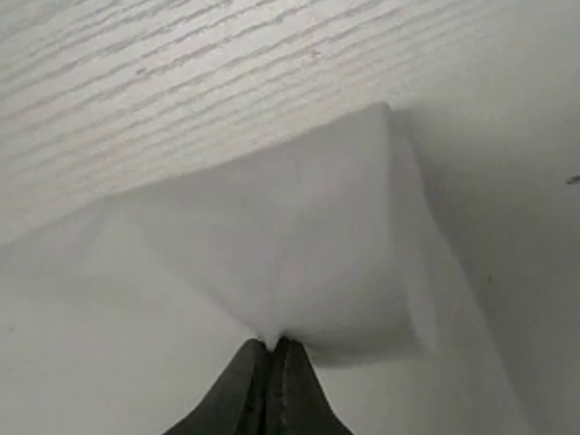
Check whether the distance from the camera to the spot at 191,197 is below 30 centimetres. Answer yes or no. yes
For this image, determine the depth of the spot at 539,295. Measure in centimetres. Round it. approximately 22 centimetres
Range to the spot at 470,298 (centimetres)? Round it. approximately 22 centimetres
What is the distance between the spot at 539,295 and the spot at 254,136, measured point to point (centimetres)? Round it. approximately 9 centimetres
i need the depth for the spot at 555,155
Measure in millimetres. approximately 214 millimetres
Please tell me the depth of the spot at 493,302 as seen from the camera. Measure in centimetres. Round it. approximately 22 centimetres
